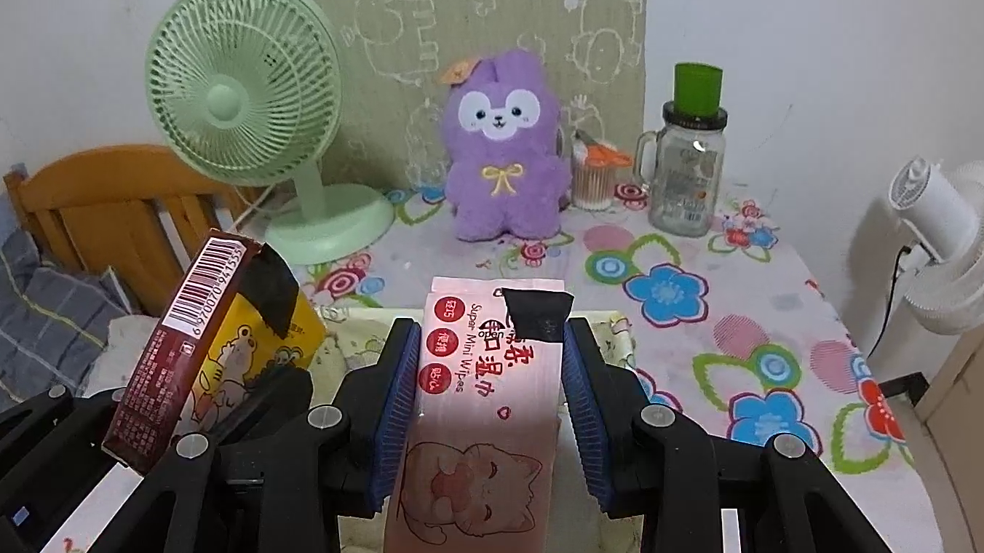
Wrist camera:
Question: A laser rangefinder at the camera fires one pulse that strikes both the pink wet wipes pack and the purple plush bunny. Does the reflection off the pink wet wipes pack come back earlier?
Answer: yes

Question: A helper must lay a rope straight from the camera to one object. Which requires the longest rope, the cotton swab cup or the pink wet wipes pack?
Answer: the cotton swab cup

